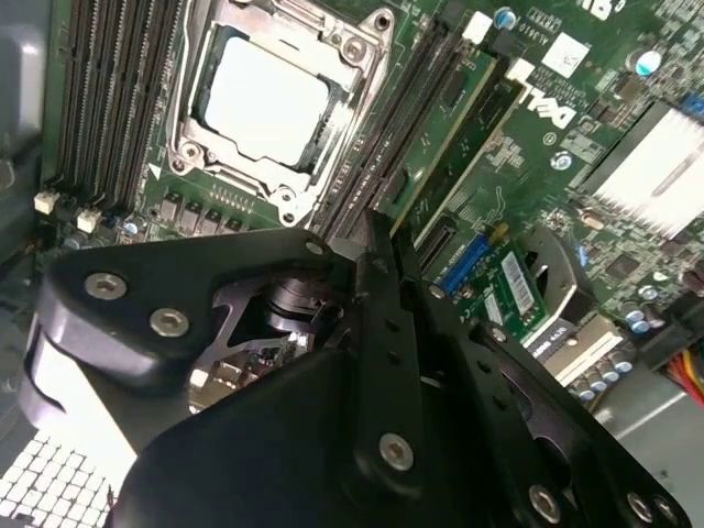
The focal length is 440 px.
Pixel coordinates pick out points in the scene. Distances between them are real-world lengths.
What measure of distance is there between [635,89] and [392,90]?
9.3 cm

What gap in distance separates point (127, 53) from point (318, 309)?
0.139m

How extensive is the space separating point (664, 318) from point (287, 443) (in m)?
0.226

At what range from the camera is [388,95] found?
0.175 meters

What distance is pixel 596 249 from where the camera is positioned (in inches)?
8.05

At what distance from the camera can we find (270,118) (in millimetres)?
179

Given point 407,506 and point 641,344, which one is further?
point 641,344

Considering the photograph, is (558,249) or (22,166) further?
(22,166)

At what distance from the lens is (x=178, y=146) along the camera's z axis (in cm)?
19.1

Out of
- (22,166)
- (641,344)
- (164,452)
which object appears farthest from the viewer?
(641,344)

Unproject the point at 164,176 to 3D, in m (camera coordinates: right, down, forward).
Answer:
(-0.088, -0.040, 0.206)

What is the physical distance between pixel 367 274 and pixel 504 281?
0.080 meters

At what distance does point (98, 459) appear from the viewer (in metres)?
0.071

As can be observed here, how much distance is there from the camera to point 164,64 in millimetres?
176

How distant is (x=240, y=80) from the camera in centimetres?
17.1

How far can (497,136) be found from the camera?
181mm

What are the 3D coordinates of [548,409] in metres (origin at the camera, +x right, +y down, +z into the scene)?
(0.046, 0.035, 0.102)

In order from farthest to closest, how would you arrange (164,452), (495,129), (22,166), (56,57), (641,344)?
(641,344)
(22,166)
(56,57)
(495,129)
(164,452)

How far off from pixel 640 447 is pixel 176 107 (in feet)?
0.912

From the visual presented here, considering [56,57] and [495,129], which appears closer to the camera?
[495,129]

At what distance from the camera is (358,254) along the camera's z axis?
135 millimetres

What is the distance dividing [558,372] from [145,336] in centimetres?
22.5

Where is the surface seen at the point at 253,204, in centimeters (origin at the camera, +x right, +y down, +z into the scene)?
(-4.6, -2.7, 20.9)
